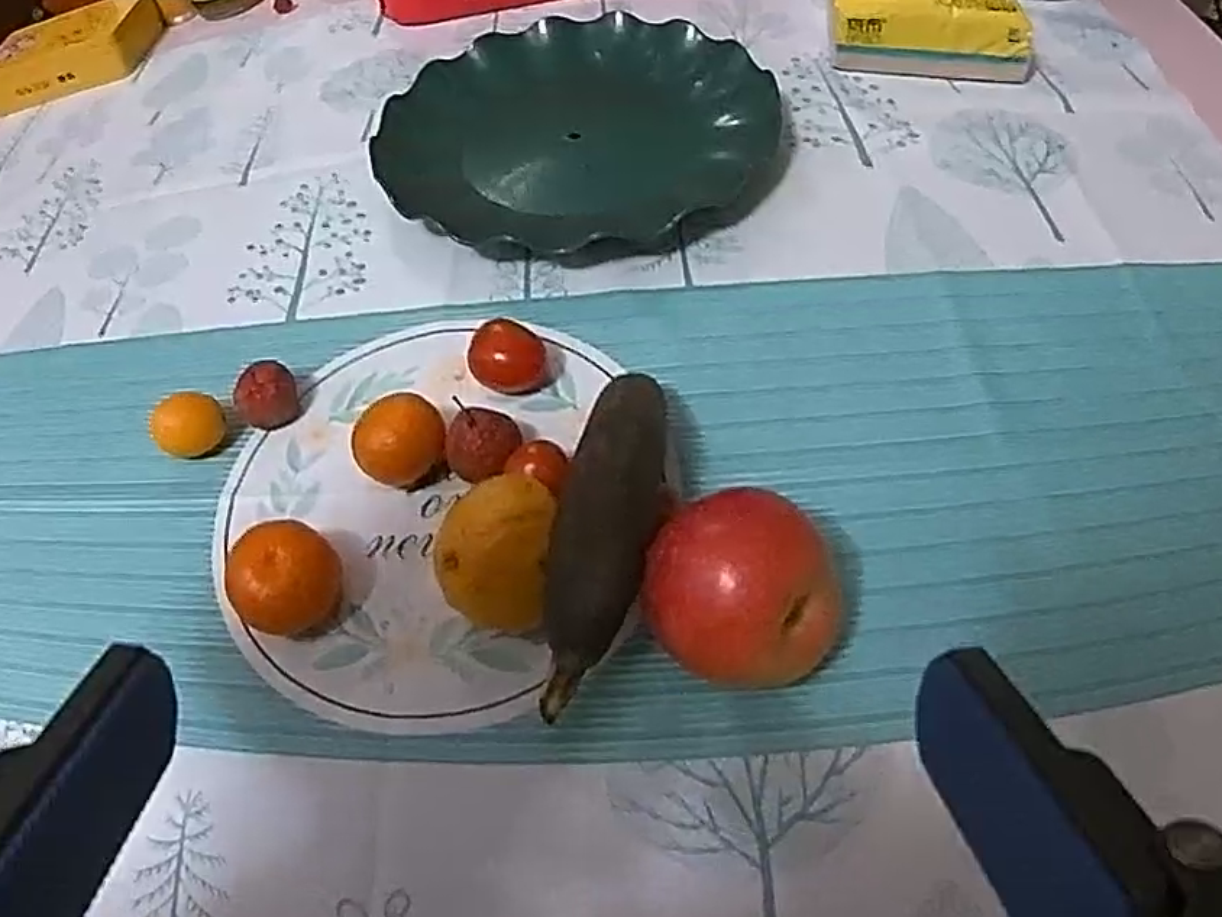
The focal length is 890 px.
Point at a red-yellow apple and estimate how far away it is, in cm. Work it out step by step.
Position in the image: (740, 597)
Opposite edges: (742, 488), (742, 684)
Span in pixels = 684 - 488 = 196 px
Actual span ≈ 6.4 cm
Depth = focal length × actual span / span in pixels = 890 × 6.4 / 196 = 29.1 cm
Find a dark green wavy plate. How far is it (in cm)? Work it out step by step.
Position in the image: (562, 139)
Opposite edges: (369, 152), (781, 122)
Span in pixels = √((781 - 369)² + (152 - 122)²) = 413 px
Actual span ≈ 24.1 cm
Depth = focal length × actual span / span in pixels = 890 × 24.1 / 413 = 51.9 cm
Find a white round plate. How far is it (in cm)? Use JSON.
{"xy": [401, 662], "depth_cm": 32.9}
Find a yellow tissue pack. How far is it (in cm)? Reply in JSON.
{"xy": [89, 48], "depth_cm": 69.0}
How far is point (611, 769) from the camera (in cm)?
29.1
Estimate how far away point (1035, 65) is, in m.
0.525
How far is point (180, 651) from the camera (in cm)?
34.4
